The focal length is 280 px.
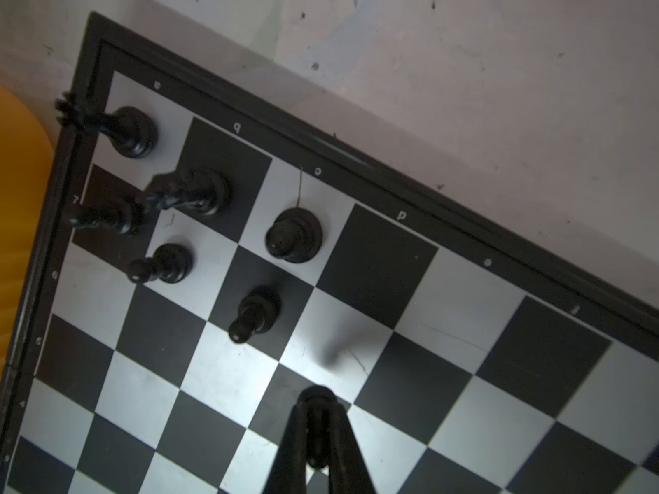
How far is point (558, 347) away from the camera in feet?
0.352

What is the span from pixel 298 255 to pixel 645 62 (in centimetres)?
14.8

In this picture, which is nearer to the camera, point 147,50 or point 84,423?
point 147,50

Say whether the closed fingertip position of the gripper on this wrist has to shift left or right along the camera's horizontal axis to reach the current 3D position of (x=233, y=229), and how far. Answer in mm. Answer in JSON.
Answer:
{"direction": "left", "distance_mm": 34}

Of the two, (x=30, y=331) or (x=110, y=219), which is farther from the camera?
(x=30, y=331)

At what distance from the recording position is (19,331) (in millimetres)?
127

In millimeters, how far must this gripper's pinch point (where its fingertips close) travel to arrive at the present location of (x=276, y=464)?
31

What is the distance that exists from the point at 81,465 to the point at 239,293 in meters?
0.130

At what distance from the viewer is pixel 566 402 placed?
0.109m

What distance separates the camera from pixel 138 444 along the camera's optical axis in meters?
0.129

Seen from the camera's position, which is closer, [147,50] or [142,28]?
[147,50]

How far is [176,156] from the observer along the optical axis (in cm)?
11.2

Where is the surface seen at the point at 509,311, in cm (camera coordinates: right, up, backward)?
(6.8, -2.3, -10.7)

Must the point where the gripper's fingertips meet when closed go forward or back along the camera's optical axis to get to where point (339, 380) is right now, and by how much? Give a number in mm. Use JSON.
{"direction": "forward", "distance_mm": 24}

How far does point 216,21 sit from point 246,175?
7.0cm

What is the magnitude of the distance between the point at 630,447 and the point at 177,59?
8.85 inches

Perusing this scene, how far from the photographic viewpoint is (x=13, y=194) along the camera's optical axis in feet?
0.369

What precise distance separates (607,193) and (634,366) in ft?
0.208

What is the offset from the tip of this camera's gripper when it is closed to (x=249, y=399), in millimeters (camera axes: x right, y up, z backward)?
(-31, -9, -29)

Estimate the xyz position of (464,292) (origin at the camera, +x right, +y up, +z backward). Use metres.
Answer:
(0.051, -0.017, -0.108)

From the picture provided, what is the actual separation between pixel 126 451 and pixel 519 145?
0.743ft

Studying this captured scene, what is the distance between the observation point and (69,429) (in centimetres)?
13.2

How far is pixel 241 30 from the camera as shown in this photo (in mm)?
124

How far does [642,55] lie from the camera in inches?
4.49

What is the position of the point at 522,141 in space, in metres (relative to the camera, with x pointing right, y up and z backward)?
(0.079, 0.040, -0.120)
